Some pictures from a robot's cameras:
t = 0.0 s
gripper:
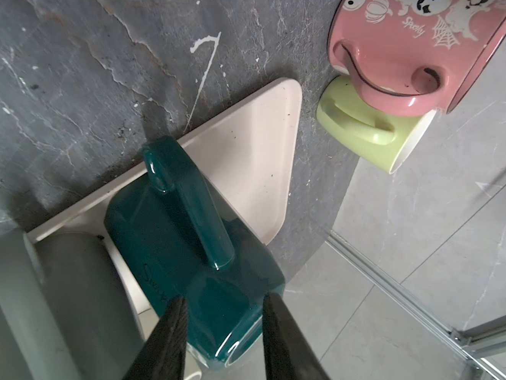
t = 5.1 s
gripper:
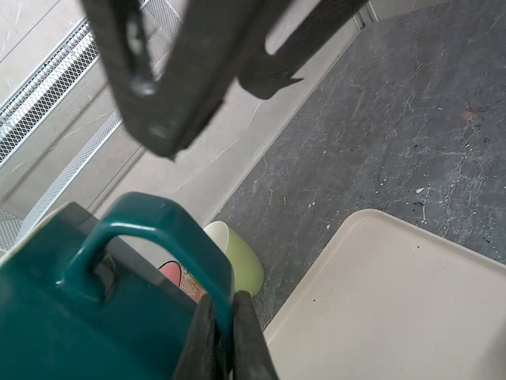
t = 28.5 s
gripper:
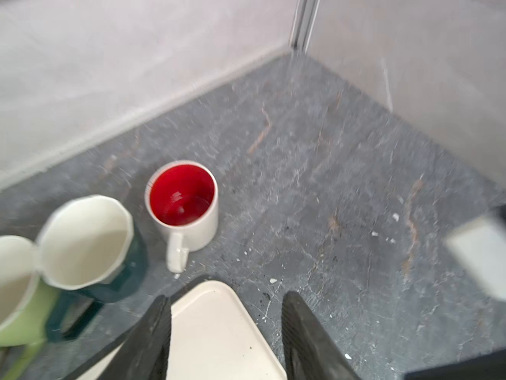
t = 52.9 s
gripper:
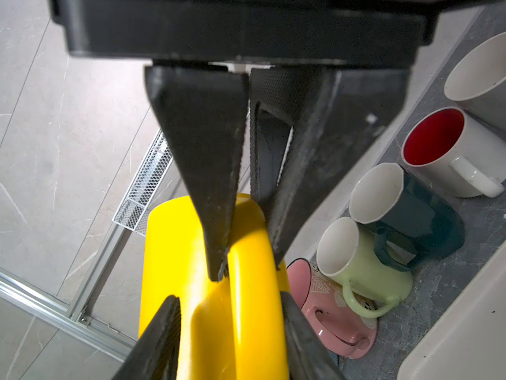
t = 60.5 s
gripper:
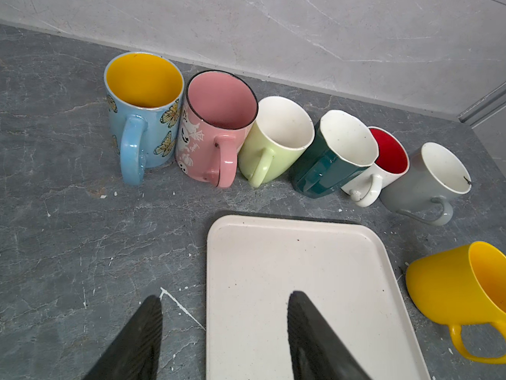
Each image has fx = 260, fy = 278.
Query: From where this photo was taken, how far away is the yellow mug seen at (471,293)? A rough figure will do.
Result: About 0.33 m
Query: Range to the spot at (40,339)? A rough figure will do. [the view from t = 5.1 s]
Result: About 0.06 m
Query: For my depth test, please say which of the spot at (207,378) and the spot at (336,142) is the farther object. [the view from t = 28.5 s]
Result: The spot at (336,142)
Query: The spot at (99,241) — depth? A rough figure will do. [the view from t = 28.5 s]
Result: About 0.25 m
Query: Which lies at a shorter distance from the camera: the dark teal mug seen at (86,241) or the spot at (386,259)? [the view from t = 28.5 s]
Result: The dark teal mug seen at (86,241)
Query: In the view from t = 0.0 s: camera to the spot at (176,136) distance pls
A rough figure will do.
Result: About 0.18 m
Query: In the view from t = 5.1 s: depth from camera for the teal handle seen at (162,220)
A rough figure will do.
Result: About 0.07 m
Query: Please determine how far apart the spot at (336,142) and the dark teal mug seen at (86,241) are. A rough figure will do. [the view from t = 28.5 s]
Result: About 0.41 m
